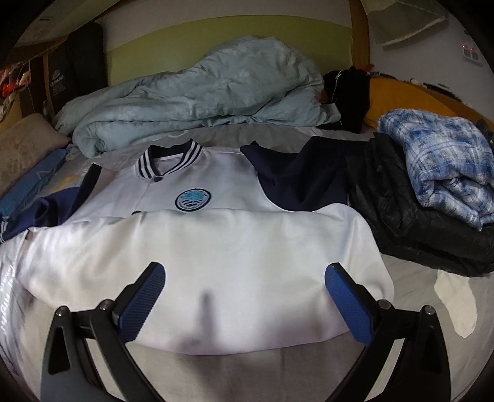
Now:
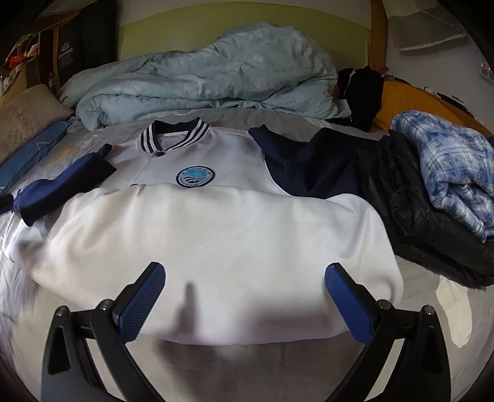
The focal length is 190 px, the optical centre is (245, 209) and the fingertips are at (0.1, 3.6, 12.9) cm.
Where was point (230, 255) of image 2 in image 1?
[228, 272]
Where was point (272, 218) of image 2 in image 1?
[265, 235]
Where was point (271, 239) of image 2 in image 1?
[265, 256]
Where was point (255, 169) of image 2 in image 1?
[248, 187]
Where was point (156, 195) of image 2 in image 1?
[157, 222]
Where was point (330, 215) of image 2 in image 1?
[319, 227]
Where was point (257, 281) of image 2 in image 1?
[254, 295]
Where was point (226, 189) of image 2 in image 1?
[221, 211]
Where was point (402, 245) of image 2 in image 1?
[394, 245]
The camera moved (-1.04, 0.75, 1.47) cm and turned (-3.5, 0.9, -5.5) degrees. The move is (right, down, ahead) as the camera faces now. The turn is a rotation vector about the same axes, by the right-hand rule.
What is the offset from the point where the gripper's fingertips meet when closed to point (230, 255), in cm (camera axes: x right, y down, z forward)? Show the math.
In image 1: (228, 272)
Lens distortion: small
Without the rotation = (228, 272) rotated by (3.5, -0.9, 5.5) degrees = (220, 257)
Disparity in x = 220 - 230 = -10 px
Pixels from centre = 220 - 245 = -25 px
Depth = (focal length * move right - pixels from centre * move ahead) / disparity = (190 * (-1.04) - (-25) * 1.47) / (-10) = (-197.6 - (-36.75)) / (-10) = -160.85 / (-10) = 16.1 cm
Right of the camera = (x - centre x) * depth / focal length = (230 - 245) * 16.1 / 190 = -1.3 cm
Down from the camera = (y - centre y) * depth / focal length = (255 - 209) * 16.1 / 190 = 3.9 cm
Offset = (right, down, depth) - fingertips = (-1.3, 3.9, 16.1) - (0.1, 3.6, 12.9) = (-1.4, 0.3, 3.2) cm
Would the fingertips close on that exact spot? no
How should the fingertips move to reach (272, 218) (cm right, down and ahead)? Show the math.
In image 1: (265, 235)
Lens distortion: too large to triangulate
Estimated depth ≈ 16.8 cm
Right of the camera = (x - centre x) * depth / focal length = (272 - 245) * 16.8 / 190 = 2.4 cm
Down from the camera = (y - centre y) * depth / focal length = (218 - 209) * 16.8 / 190 = 0.8 cm
Offset = (right, down, depth) - fingertips = (2.4, 0.8, 16.8) - (0.1, 3.6, 12.9) = (2.3, -2.8, 3.9) cm
Would the fingertips close on that exact spot? no
